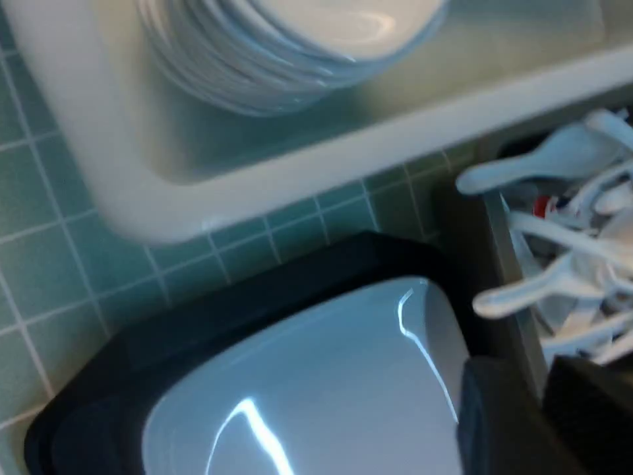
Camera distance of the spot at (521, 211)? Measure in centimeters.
I'd say 39.8 cm.
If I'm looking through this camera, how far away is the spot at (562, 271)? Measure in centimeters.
Somewhere near 40.2 cm.
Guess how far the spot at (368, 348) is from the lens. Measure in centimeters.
I'd estimate 41.0 cm.
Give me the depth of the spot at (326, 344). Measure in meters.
0.397 m, roughly.
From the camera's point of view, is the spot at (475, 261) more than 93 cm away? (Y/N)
N
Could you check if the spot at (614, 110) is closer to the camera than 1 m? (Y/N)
Y
